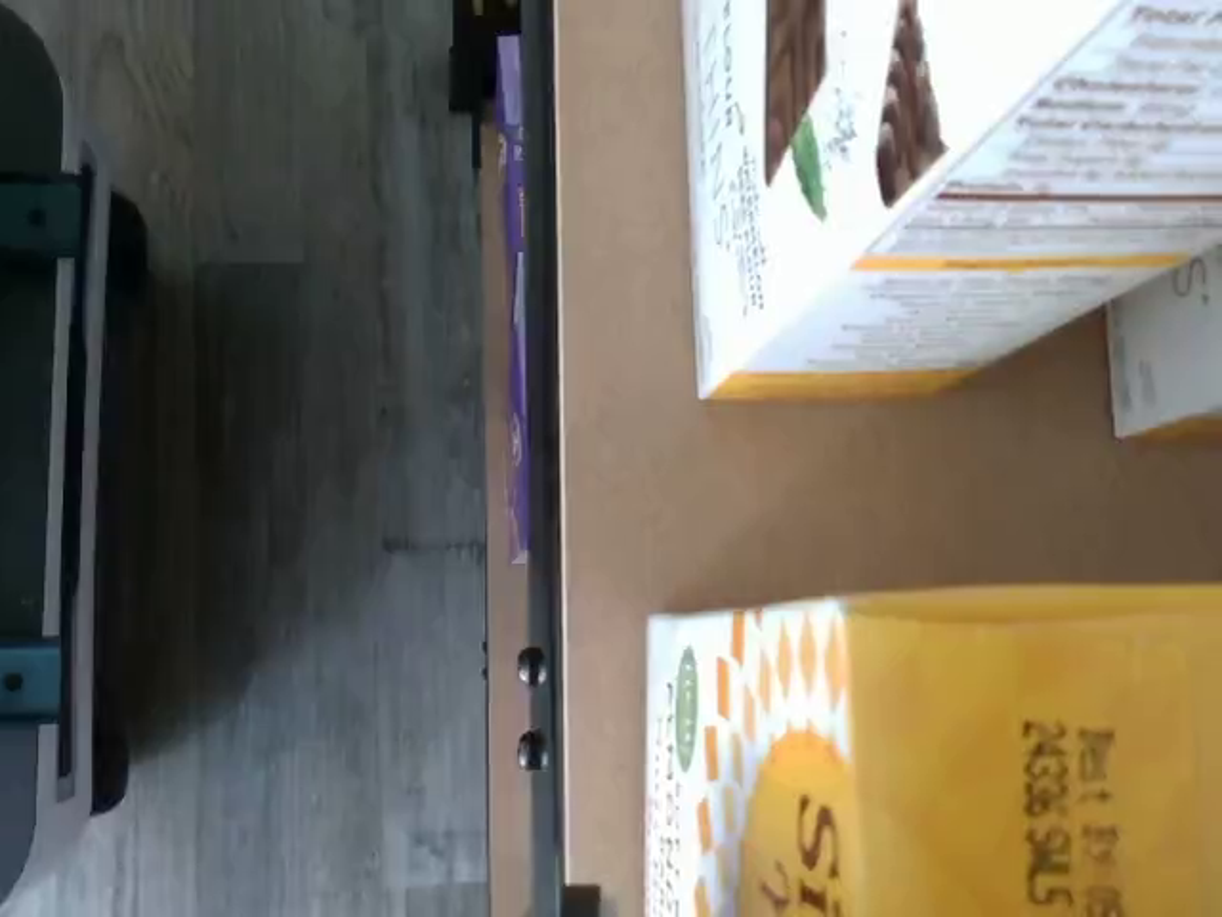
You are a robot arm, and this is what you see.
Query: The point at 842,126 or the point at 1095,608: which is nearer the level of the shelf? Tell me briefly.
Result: The point at 842,126 is lower.
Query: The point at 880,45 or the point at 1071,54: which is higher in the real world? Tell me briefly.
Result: It's the point at 1071,54.
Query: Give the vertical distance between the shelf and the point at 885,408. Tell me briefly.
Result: It's 0.000 m up.
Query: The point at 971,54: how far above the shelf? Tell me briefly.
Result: It's 0.138 m up.
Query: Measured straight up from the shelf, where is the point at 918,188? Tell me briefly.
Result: Its height is 0.121 m.
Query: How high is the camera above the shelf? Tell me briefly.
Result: It's 0.239 m up.
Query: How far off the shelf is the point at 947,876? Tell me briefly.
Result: It's 0.135 m up.
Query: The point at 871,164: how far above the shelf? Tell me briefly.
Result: Its height is 0.111 m.
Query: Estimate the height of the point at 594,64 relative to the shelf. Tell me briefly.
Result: It's 0.000 m up.
